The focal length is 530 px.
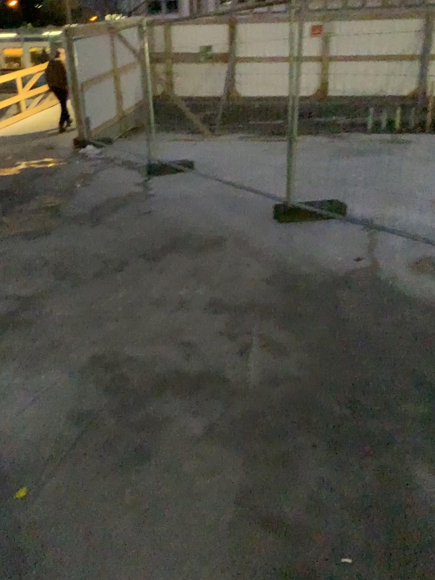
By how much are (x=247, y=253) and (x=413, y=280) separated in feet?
4.16

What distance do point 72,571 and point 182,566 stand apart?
0.35 metres

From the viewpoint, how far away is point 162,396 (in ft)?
8.27

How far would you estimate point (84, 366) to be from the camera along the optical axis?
2.76 meters

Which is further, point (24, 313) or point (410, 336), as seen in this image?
point (24, 313)

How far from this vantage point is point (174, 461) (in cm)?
213

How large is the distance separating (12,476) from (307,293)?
7.12 ft

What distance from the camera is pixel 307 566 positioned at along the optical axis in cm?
169

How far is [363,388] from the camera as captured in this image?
257 centimetres

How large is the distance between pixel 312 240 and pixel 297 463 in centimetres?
267

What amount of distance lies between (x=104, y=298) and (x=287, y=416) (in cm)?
164

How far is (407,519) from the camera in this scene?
1.86 m

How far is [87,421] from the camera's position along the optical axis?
235 cm

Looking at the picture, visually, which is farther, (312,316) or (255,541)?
(312,316)

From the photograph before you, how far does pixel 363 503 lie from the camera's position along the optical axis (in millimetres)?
1924

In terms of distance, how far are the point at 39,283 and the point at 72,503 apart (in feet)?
7.04

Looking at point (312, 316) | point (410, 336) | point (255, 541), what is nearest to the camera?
point (255, 541)

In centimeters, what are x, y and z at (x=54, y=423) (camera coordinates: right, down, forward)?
(-72, 59, 234)

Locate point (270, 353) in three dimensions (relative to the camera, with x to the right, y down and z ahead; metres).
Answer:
(0.28, 0.34, 2.87)

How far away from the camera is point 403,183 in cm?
421

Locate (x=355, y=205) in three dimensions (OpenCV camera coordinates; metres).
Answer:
(1.23, -0.75, 4.74)

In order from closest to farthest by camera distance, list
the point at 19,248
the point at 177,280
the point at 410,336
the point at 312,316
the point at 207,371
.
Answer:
the point at 207,371 → the point at 410,336 → the point at 312,316 → the point at 177,280 → the point at 19,248
